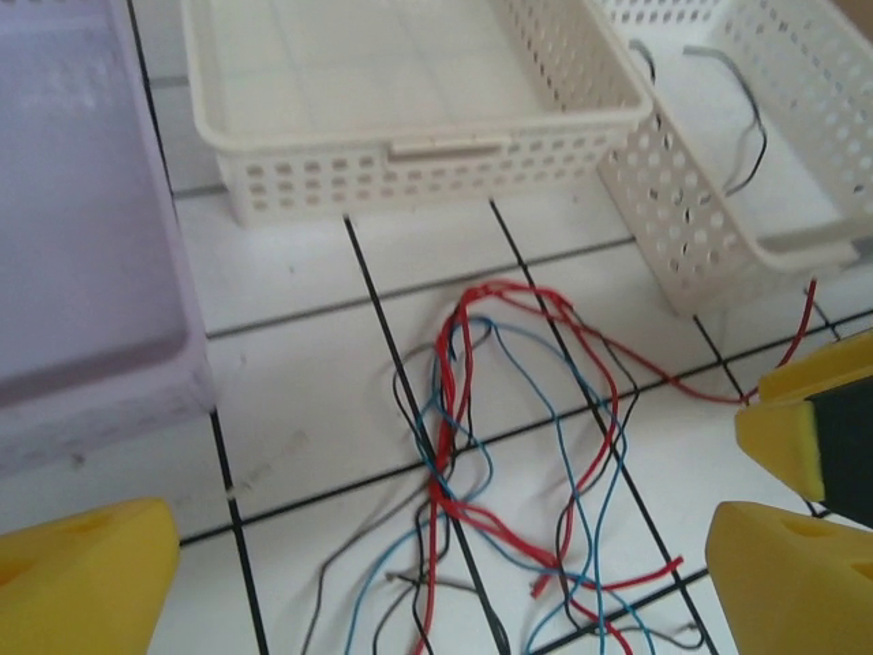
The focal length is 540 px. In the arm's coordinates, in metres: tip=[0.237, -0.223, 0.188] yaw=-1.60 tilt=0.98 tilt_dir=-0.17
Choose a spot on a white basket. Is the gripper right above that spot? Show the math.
White basket: pixel (337, 105)
Where the gripper would land: (360, 587)
Gap right in the image ≈ -0.037 m
Gap up in the image ≈ 0.307 m
Image right, in the arm's axes = (cos(yaw), sin(yaw)) = (cos(-1.60), sin(-1.60)) = (-0.029, -1.000)
Image up, in the arm's axes = (-sin(yaw), cos(yaw)) = (1.000, -0.029)
Move = gap right × image right + gap up × image up = -0.037 × (-0.029, -1.000) + 0.307 × (1.000, -0.029) = (0.308, 0.028) m
Target = tip + move = (0.237, -0.223) + (0.308, 0.028) = (0.545, -0.195) m
Length of the move = √(0.308² + 0.028²) = 0.309 m
Lined up (within 0.02 m)? 0.309 ≥ 0.02, so no
